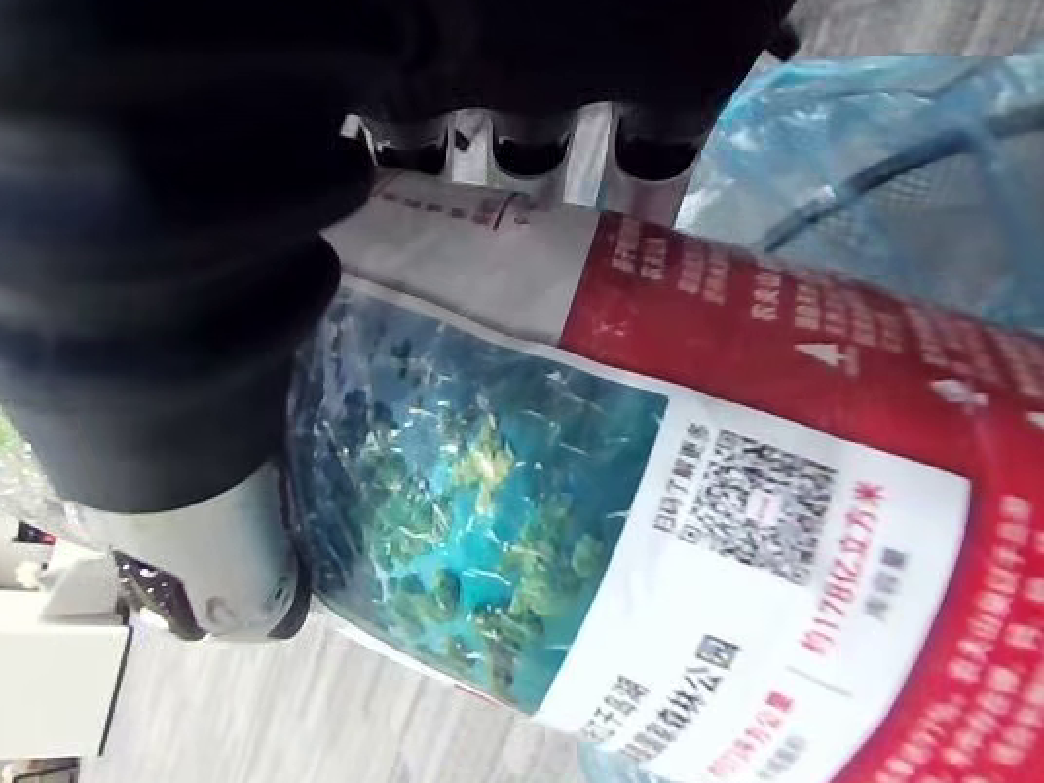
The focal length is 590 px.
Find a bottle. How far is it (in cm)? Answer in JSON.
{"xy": [721, 509], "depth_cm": 6.9}
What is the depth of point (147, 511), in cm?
6.1
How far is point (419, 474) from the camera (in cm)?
7.8
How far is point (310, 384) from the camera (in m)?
0.080
